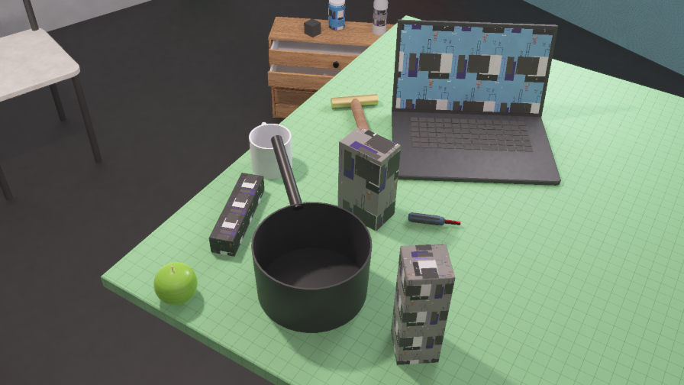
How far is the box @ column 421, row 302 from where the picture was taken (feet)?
3.2
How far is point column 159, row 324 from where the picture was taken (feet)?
7.5
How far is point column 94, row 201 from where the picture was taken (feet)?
9.0
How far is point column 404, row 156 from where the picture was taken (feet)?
4.8
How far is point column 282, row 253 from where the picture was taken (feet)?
4.1
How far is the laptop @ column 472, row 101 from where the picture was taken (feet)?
5.2
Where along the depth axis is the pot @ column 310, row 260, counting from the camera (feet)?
4.1
